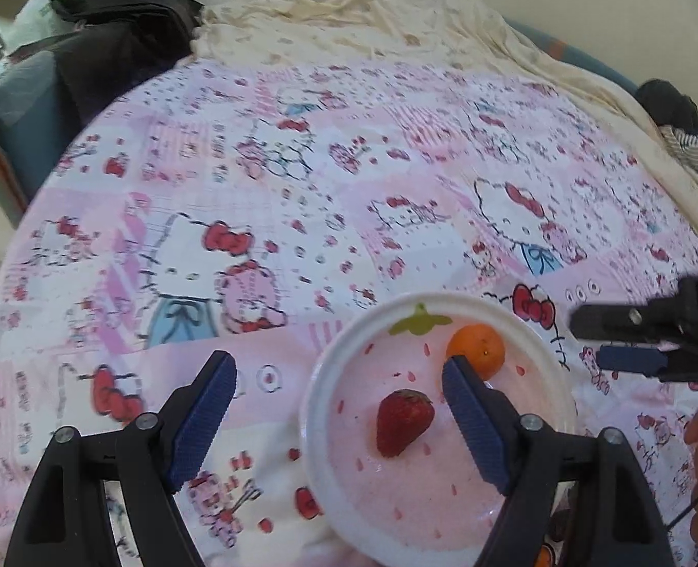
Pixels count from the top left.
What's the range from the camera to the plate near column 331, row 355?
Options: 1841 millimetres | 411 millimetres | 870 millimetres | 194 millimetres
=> 194 millimetres
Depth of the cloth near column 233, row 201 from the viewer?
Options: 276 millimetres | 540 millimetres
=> 276 millimetres
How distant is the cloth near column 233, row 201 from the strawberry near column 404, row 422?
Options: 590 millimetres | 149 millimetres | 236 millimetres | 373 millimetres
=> 236 millimetres
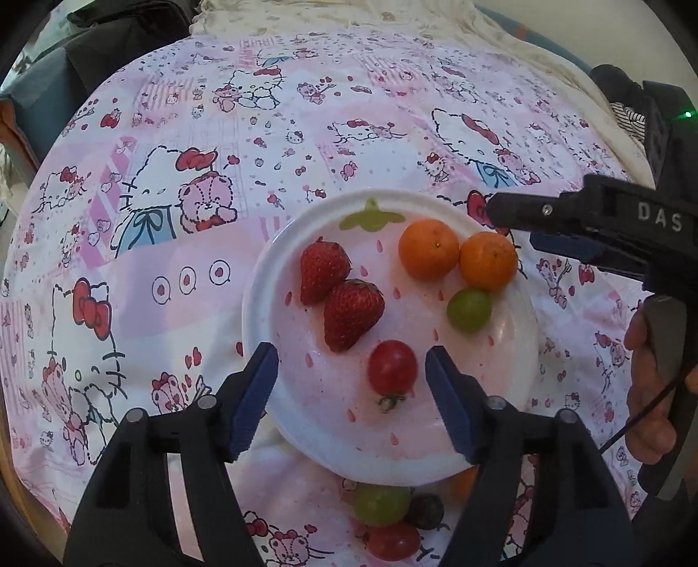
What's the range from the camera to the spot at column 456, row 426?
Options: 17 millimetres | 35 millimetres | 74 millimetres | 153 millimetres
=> 74 millimetres
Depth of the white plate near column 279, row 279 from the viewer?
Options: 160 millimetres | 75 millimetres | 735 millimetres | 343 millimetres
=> 160 millimetres
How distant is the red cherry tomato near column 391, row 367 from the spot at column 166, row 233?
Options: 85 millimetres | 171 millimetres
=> 171 millimetres
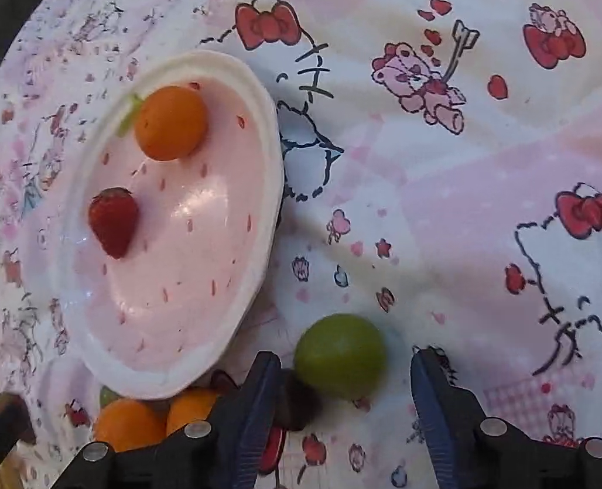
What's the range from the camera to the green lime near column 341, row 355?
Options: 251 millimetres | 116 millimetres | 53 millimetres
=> 116 millimetres
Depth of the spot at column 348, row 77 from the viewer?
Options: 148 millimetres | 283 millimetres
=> 148 millimetres
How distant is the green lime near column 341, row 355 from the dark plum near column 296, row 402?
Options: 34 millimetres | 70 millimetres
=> 34 millimetres
